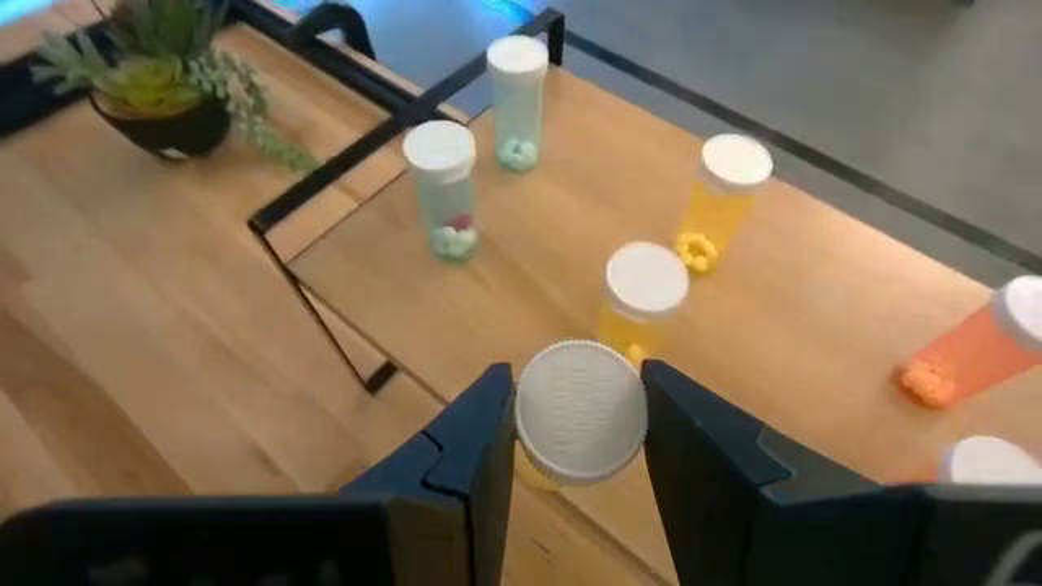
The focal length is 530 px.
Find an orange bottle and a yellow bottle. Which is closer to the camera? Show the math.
Orange bottle: at (977, 349), depth ≈ 18.0 cm
Yellow bottle: at (573, 414), depth ≈ 9.6 cm
Depths: 9.6 < 18.0
Closer to the camera: yellow bottle
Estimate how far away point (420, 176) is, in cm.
19.6
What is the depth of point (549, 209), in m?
0.26
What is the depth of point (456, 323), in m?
0.23
